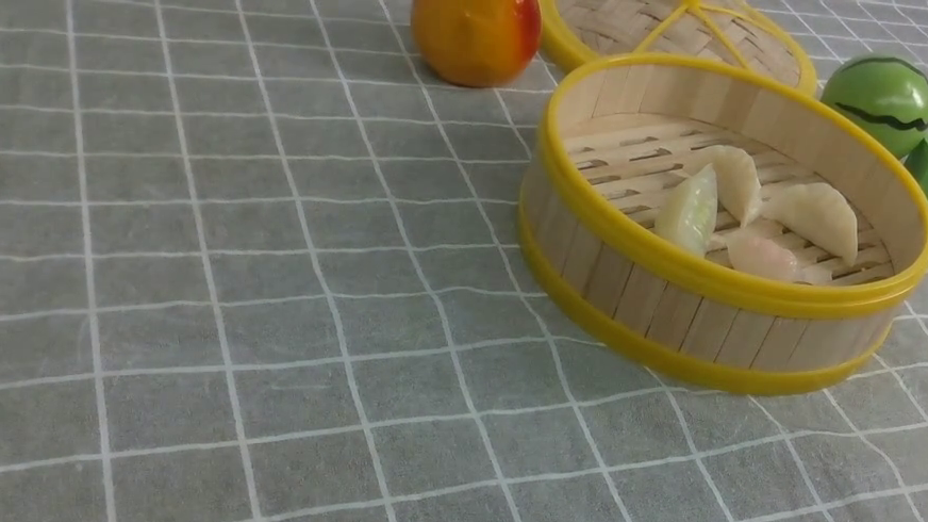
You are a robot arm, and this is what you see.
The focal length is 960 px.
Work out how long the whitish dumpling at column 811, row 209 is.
About 50 millimetres.
